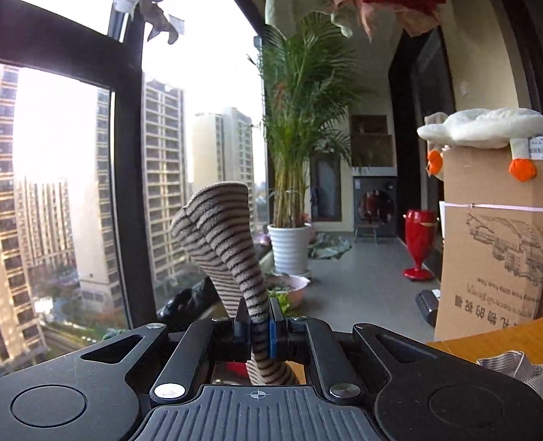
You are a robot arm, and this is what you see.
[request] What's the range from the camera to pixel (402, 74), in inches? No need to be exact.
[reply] 142 in
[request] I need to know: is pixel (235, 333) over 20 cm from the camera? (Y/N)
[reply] N
